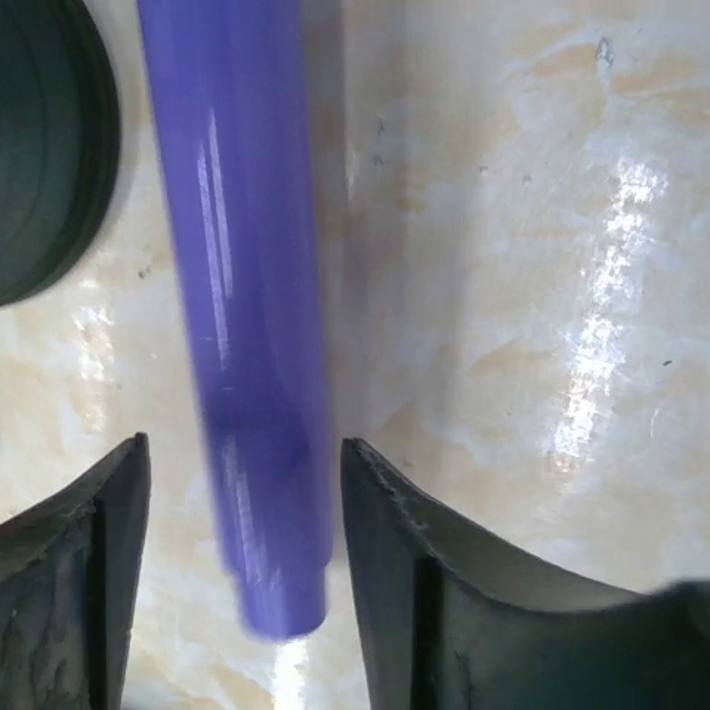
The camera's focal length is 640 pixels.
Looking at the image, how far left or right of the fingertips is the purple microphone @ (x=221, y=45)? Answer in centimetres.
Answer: Left by 0.4 centimeters
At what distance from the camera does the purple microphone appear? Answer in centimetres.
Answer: 12.3 centimeters
